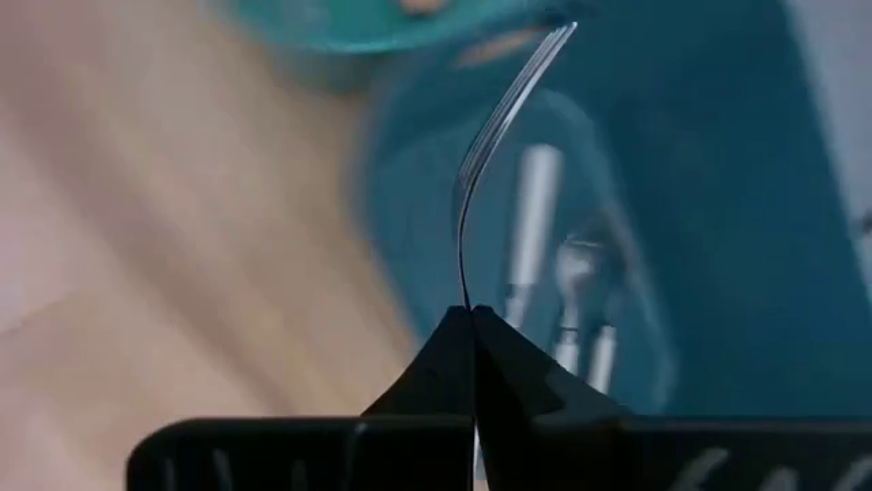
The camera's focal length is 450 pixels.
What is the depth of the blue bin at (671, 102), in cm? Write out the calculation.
Physical size ≈ 21.9 cm
Edges: (364, 208), (842, 208)
Apparent size = 842 − 364 = 478 px
Depth = focal length × physical size / apparent size = 450 × 21.9 / 478 = 20.6 cm
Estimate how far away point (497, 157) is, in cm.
26.1
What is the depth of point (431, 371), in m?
0.071
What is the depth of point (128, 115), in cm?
21.2
